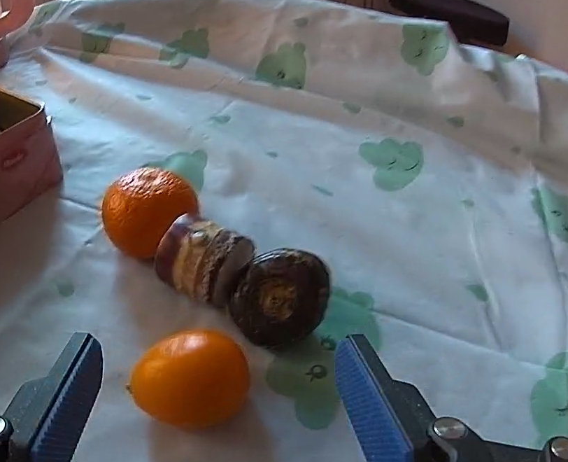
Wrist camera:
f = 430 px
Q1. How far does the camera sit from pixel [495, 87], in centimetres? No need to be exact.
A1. It's about 31 cm away.

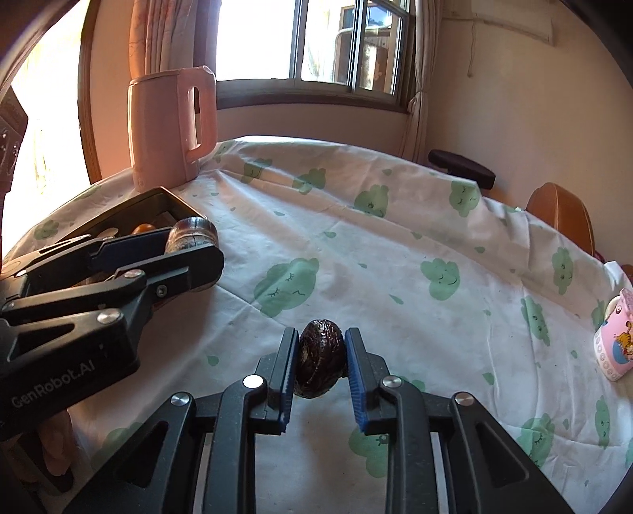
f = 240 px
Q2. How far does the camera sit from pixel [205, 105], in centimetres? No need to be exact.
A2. It's about 28 cm away.

